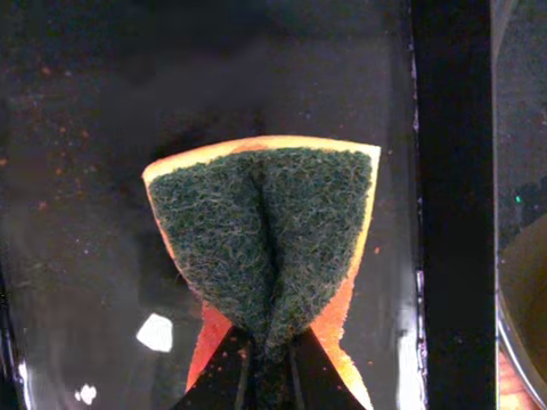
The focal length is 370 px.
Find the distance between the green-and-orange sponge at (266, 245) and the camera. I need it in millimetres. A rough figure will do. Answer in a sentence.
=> The camera is separated from the green-and-orange sponge at (266, 245) by 74 mm.
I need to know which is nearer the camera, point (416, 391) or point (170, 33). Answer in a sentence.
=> Of point (416, 391) and point (170, 33), the lower depth value goes to point (170, 33).
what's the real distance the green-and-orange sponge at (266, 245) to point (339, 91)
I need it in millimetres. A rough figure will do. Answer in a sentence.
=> The segment joining the green-and-orange sponge at (266, 245) and point (339, 91) has a length of 101 mm.
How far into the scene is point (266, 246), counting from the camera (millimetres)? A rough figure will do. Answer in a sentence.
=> Point (266, 246) is at a depth of 74 mm.
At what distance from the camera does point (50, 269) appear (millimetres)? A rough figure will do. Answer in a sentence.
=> Point (50, 269) has a depth from the camera of 138 mm.
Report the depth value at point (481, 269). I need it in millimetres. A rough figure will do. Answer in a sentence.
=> The z-distance from the camera to point (481, 269) is 137 mm.
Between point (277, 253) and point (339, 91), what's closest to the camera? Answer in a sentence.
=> Comparing how far point (277, 253) and point (339, 91) are from the camera, the nearer is point (277, 253).
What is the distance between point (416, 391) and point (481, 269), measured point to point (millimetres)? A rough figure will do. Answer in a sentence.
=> The distance separating point (416, 391) and point (481, 269) is roughly 75 mm.
